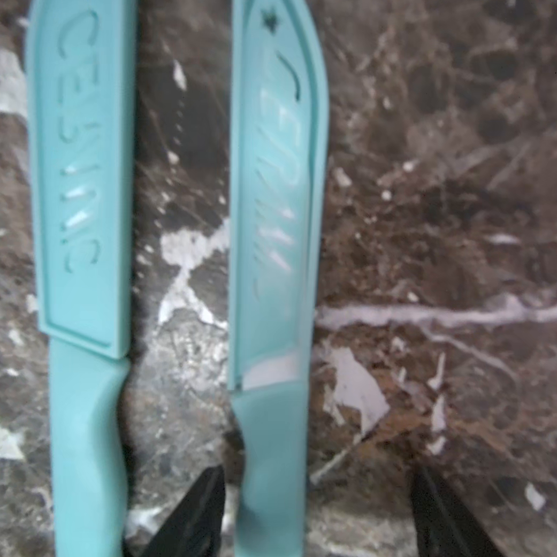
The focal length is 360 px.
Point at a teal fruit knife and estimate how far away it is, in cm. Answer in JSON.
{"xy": [278, 87], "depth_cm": 7.3}
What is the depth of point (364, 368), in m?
0.090
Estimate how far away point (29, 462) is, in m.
0.106
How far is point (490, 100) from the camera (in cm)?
7.3
